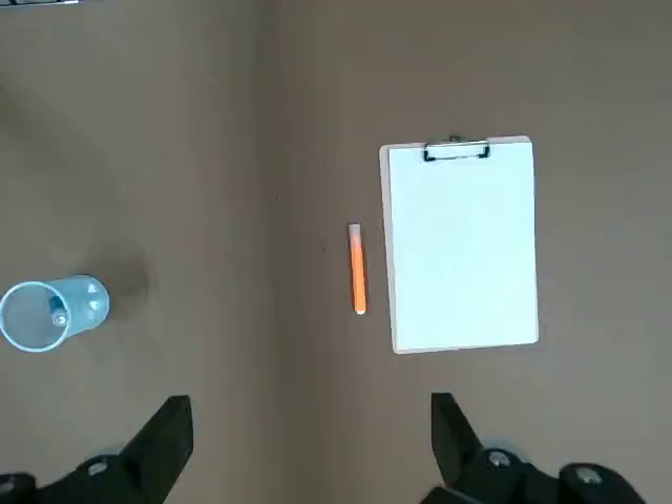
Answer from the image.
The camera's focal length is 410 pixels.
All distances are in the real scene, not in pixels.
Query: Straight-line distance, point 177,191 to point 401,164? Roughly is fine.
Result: 33 cm
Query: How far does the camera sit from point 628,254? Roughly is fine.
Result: 61 cm
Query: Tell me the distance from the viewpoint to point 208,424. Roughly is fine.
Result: 61 cm
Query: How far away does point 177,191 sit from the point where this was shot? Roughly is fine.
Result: 59 cm
